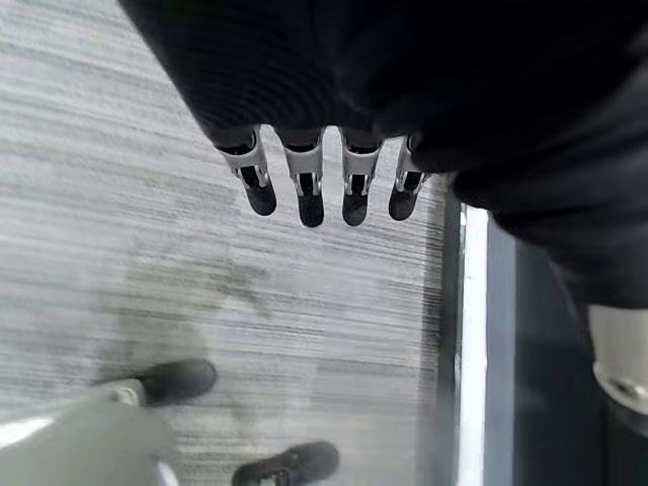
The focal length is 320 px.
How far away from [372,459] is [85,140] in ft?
2.380

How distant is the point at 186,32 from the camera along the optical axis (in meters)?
0.062

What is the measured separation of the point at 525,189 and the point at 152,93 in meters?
0.683

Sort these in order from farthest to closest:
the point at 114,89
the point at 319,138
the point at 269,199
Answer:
the point at 114,89, the point at 269,199, the point at 319,138

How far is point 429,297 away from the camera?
0.657m

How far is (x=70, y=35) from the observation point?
1.791 ft

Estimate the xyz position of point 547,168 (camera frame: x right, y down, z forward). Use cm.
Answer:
(4.3, -1.8, 6.3)

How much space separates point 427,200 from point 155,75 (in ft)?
1.928

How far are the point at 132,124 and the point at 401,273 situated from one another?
0.563 m

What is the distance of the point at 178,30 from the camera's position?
0.061 meters

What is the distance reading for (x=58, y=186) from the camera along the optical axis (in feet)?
1.626

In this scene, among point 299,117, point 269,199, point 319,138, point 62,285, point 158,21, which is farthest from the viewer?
point 62,285

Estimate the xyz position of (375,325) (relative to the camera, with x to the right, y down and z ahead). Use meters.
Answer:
(0.085, 0.124, 0.609)

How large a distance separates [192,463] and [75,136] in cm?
55.1

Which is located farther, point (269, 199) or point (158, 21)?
point (269, 199)

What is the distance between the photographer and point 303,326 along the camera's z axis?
568mm

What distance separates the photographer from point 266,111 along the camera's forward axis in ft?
0.264

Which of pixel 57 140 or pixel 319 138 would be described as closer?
pixel 319 138

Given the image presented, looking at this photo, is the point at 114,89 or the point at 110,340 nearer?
the point at 110,340

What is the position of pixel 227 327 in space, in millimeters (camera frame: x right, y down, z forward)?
(-173, 111, 531)

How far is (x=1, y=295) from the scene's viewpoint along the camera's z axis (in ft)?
1.469

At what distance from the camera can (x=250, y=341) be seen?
538 mm

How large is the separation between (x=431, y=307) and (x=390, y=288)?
99 mm
